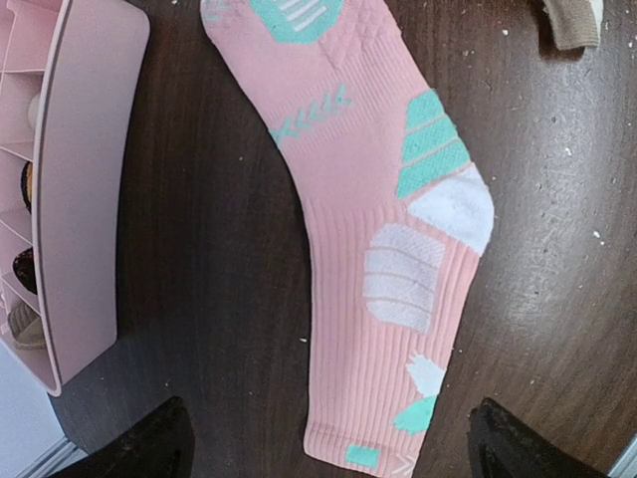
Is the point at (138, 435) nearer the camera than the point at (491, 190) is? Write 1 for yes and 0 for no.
1
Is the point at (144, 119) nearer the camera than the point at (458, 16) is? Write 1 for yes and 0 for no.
0
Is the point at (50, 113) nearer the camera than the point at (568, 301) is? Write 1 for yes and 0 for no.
1
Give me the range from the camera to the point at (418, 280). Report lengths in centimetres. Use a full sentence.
The point at (418, 280) sits 16.9 centimetres from the camera.
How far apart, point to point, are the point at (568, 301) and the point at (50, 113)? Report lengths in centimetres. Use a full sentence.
Measured in 3D, the distance from the point at (568, 301) to the point at (50, 113) is 31.4 centimetres.
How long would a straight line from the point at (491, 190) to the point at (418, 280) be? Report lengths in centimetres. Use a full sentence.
The 3D distance between the point at (491, 190) and the point at (418, 280) comes to 6.2 centimetres.
